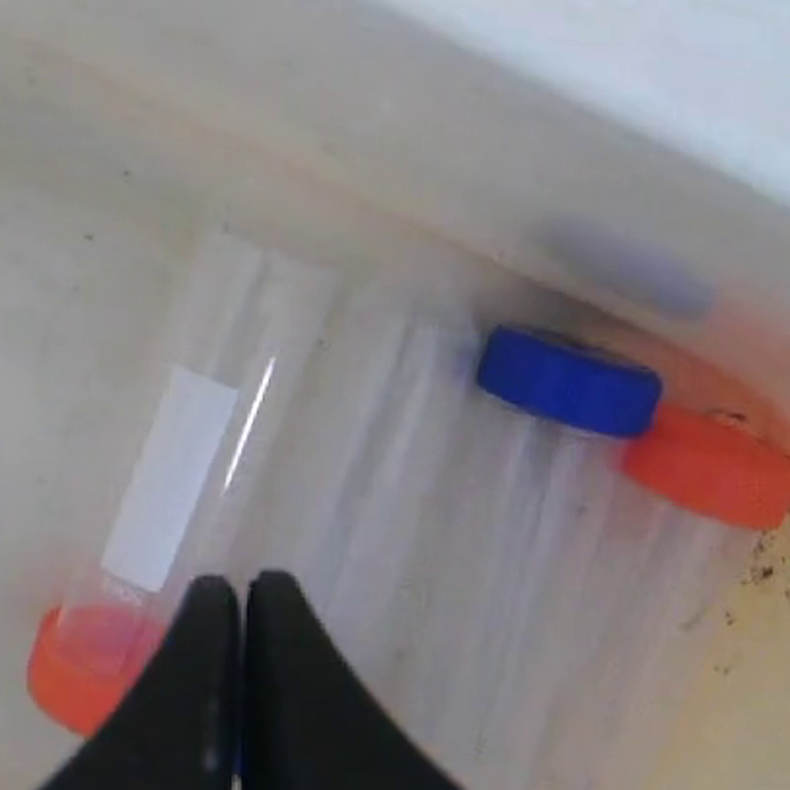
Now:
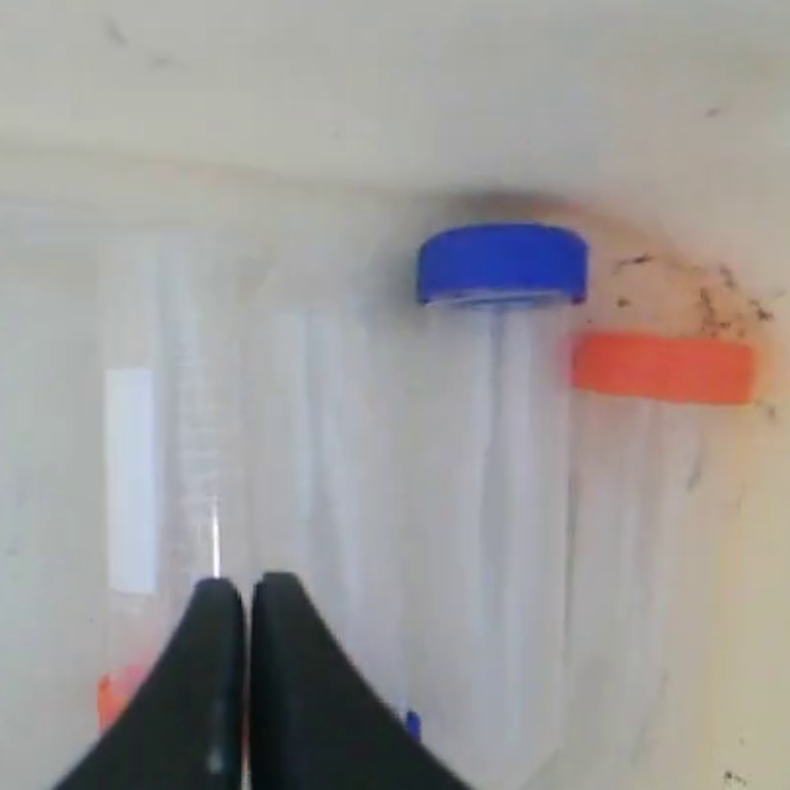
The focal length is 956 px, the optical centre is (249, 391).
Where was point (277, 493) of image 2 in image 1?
[303, 511]
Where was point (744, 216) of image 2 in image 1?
out of view
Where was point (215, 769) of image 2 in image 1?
on the gripper
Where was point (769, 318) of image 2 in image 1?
out of view
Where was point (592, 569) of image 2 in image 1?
[565, 673]
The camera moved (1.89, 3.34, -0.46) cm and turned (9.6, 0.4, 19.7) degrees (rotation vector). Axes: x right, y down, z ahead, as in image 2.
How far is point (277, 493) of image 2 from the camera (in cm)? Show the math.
Same point in image 1: (303, 511)
Lens distortion: small
With the camera's turn undone = (303, 511) rotated by (-9.6, -0.4, -19.7) degrees = (365, 650)
Parallax in y = 650 − 493 = 157 px
Pixels from centre = 650 − 391 = 259 px
Depth = (focal length × move down − pixels from centre × move ahead) ÷ parallax = (956 × 3.34 − 259 × (-0.46)) ÷ 157 = (3193.04 − (-119.14)) ÷ 157 = 3312.18 ÷ 157 = 21.1 cm
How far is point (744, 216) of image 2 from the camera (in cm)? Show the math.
Same point in image 1: out of view, so can't triangulate
Depth ≈ 17.6 cm
